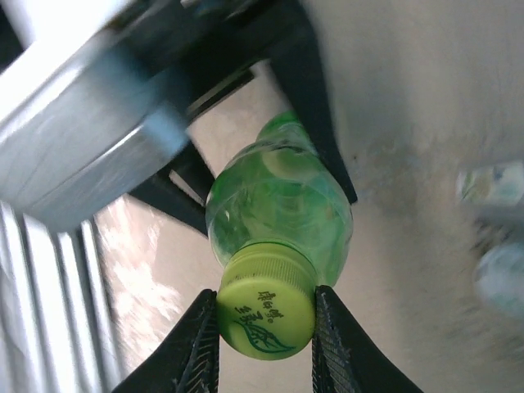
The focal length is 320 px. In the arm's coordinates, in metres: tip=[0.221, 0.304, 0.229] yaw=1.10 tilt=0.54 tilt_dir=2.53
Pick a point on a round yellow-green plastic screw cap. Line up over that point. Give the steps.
Round yellow-green plastic screw cap: at (266, 307)
Spot straight below the gripper: (250, 238)
Offset right in the picture ~ -0.001 m
Offset up in the picture ~ 0.004 m
Picture right, in the arm's axes = (cos(yaw), sin(yaw)) = (cos(1.10), sin(1.10)) = (0.454, 0.891)
Picture up, in the arm's axes = (-sin(yaw), cos(yaw)) = (-0.891, 0.454)
Move = offset right * picture right + offset up * picture up = -0.001 * (0.454, 0.891) + 0.004 * (-0.891, 0.454) = (-0.004, 0.001) m
New position = tip + move = (0.221, 0.304) + (-0.004, 0.001) = (0.217, 0.305) m
Distance to move = sqrt((-0.004)**2 + 0.001**2) = 0.004 m
Lined up before the move (within 0.02 m)? 0.004 < 0.02, so yes
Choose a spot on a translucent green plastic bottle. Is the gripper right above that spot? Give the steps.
Translucent green plastic bottle: at (282, 225)
Spot straight below the gripper: (250, 238)
Offset right in the picture ~ 0.007 m
Offset up in the picture ~ 0.022 m
Picture right, in the arm's axes = (cos(yaw), sin(yaw)) = (cos(1.10), sin(1.10)) = (0.454, 0.891)
Picture up, in the arm's axes = (-sin(yaw), cos(yaw)) = (-0.891, 0.454)
Move = offset right * picture right + offset up * picture up = 0.007 * (0.454, 0.891) + 0.022 * (-0.891, 0.454) = (-0.016, 0.016) m
New position = tip + move = (0.221, 0.304) + (-0.016, 0.016) = (0.205, 0.320) m
Distance to move = sqrt((-0.016)**2 + 0.016**2) = 0.023 m
Lined up (within 0.02 m)? 0.023 >= 0.02, so no
